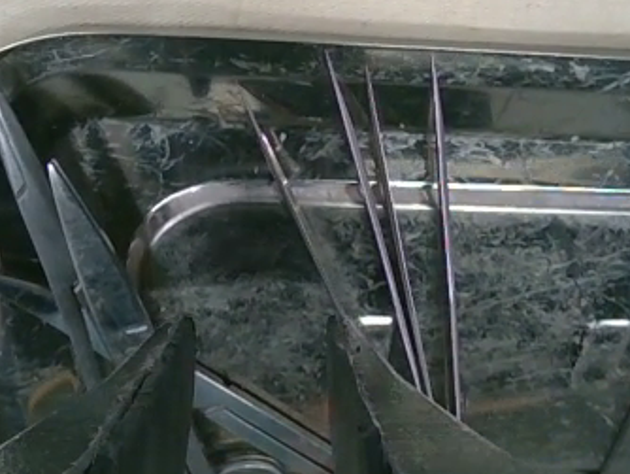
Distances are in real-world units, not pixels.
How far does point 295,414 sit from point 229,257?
0.052m

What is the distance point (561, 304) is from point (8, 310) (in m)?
0.127

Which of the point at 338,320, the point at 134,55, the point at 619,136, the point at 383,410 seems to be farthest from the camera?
the point at 338,320

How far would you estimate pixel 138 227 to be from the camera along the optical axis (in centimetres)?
15.4

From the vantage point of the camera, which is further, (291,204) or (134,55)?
(291,204)

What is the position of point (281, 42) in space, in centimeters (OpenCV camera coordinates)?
(-0.6, -3.5, 13.2)

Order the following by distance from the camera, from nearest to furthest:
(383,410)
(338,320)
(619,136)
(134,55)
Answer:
(383,410), (134,55), (619,136), (338,320)

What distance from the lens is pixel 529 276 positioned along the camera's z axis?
171 millimetres

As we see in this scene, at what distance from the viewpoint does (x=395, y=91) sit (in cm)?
14.2

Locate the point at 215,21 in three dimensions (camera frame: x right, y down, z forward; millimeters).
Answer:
(-18, -39, 132)

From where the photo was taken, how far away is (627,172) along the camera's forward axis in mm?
157

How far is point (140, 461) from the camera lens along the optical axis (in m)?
0.090

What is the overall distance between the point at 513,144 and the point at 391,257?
0.119 ft

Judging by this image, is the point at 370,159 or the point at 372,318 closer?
the point at 370,159

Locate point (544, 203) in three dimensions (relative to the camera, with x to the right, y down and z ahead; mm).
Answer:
(50, -7, 160)

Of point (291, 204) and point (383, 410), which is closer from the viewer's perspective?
point (383, 410)

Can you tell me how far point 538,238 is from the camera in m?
0.165

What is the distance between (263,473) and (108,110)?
109 mm

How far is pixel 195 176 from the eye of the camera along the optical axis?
14.9cm

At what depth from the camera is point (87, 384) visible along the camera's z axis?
17.1 centimetres

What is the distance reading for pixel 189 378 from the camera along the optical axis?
139 millimetres

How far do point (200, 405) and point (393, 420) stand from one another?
0.098 m

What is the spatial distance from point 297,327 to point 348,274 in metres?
0.019
